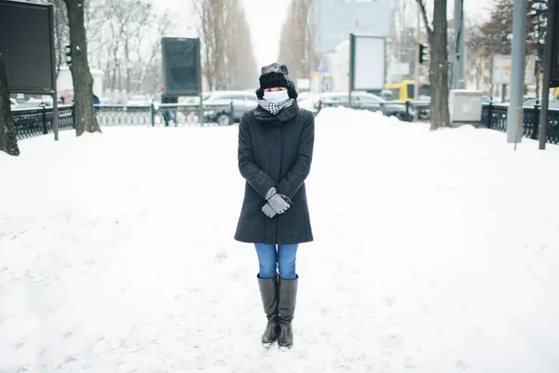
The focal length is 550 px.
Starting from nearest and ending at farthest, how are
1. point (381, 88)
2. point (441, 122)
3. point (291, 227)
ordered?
point (291, 227) < point (441, 122) < point (381, 88)

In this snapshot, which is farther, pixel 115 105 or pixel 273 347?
pixel 115 105

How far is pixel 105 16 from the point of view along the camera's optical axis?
3994 cm

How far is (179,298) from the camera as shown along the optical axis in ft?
15.7

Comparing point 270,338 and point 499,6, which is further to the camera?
point 499,6

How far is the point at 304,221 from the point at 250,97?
24089mm

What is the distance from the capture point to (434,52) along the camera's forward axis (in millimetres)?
17250

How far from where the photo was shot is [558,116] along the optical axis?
13.1m

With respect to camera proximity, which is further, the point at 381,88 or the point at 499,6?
the point at 499,6

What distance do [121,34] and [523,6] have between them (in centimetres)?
4205

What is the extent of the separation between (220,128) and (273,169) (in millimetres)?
18294

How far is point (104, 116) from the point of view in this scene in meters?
25.0

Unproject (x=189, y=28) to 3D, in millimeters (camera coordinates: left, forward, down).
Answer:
(7456, 45719, -13096)

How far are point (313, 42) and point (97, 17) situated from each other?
898 inches

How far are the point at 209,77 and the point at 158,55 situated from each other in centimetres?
1832

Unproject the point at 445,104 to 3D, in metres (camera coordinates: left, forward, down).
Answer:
(-5.18, 17.19, -2.54)

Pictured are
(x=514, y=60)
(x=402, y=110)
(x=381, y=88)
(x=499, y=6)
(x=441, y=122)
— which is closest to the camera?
(x=514, y=60)

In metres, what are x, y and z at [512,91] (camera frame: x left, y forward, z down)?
(-4.95, 11.70, -2.01)

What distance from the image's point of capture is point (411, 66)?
65562mm

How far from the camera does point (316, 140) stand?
1416 cm

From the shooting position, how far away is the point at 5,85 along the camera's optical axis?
9117 mm

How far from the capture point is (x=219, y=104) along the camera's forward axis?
25.6m

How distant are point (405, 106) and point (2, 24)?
61.6 ft
